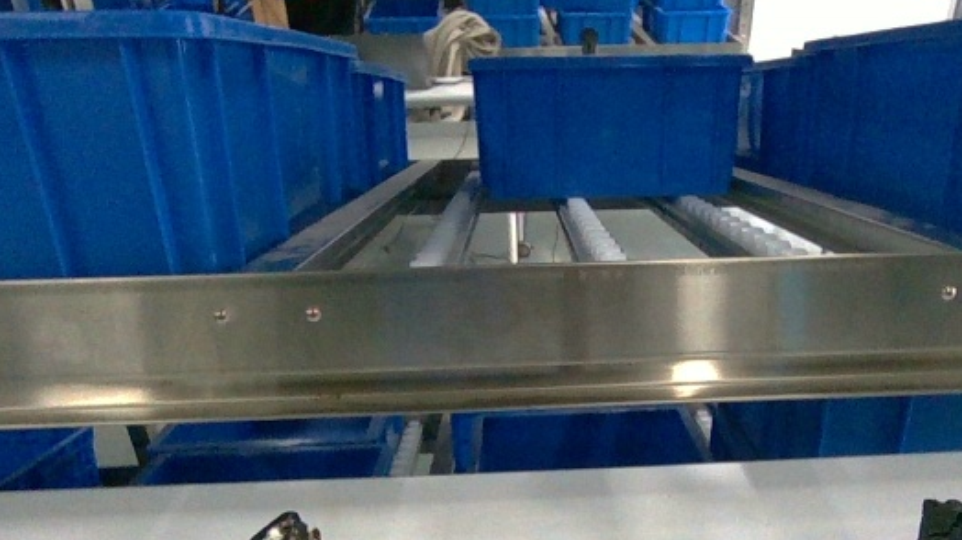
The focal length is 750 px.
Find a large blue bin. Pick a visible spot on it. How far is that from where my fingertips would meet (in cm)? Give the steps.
Where the fingertips would meet: pixel (622, 536), depth ≈ 10.0 cm
Large blue bin: pixel (133, 140), depth ≈ 43.1 cm
Ahead = object depth - fingertip depth = 43.1 - 10.0 = 33.1 cm
Right of the fingertips ≈ -25.6 cm
Down from the fingertips ≈ -15.6 cm
Straight-line distance = sqrt(ahead^2 + right^2 + down^2) = sqrt(33.1^2 + (-25.6)^2 + (-15.6)^2) = 44.7 cm
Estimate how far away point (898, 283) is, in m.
0.478
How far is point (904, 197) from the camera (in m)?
0.692
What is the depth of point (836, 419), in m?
0.862
